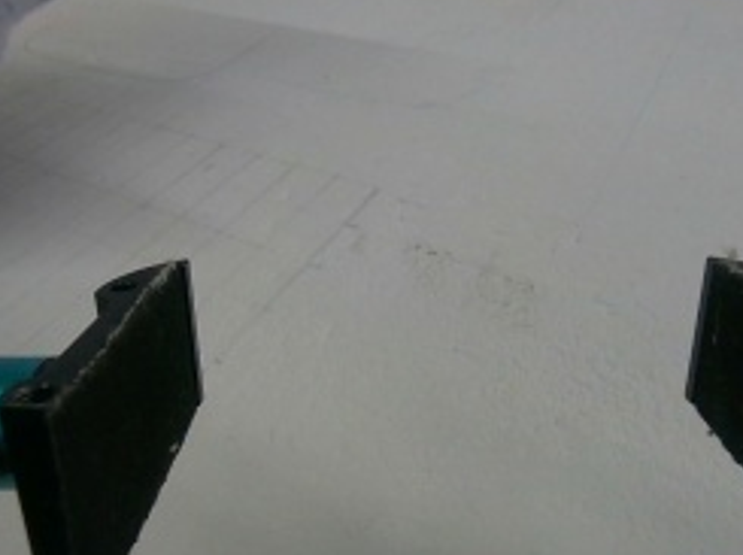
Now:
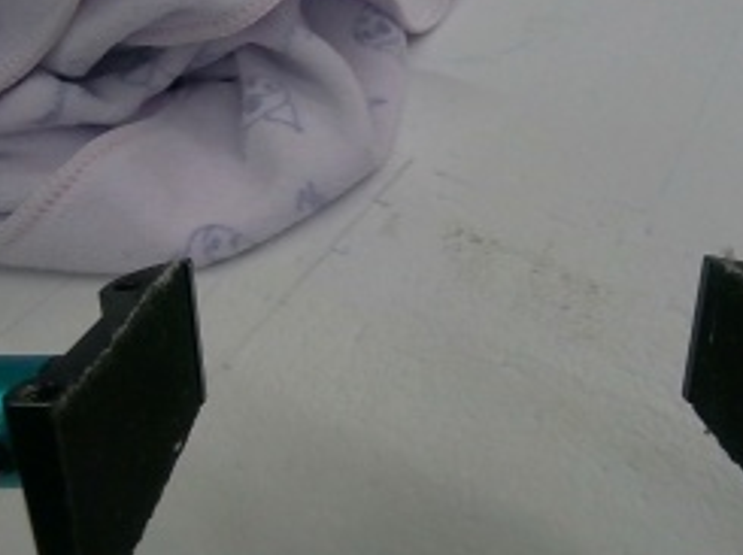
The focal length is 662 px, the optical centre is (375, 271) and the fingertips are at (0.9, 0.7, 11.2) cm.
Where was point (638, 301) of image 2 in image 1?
[568, 296]
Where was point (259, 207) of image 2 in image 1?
[243, 228]
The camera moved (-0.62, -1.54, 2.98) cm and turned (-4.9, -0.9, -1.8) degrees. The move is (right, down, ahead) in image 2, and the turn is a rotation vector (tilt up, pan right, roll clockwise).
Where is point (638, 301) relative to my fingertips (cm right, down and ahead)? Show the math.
In image 1: (568, 296)
Lens distortion: small
Without the rotation = (568, 296) rotated by (4.9, 0.9, 1.8) degrees = (579, 246)
Disparity in x = 579 - 638 = -59 px
Pixels from centre = 579 - 375 = 204 px
Depth = (focal length * move right - pixels from centre * move ahead) / disparity = (662 * (-0.62) - 204 * 2.98) / (-59) = (-410.44 - 607.92) / (-59) = -1018.36 / (-59) = 17.3 cm
Right of the camera = (x - centre x) * depth / focal length = (638 - 375) * 17.3 / 662 = 6.9 cm
Down from the camera = (y - centre y) * depth / focal length = (301 - 271) * 17.3 / 662 = 0.8 cm
Offset = (right, down, depth) - fingertips = (6.9, 0.8, 17.3) - (0.9, 0.7, 11.2) = (6.0, 0.1, 6.1) cm
If I closed now, would that point be between the fingertips? no
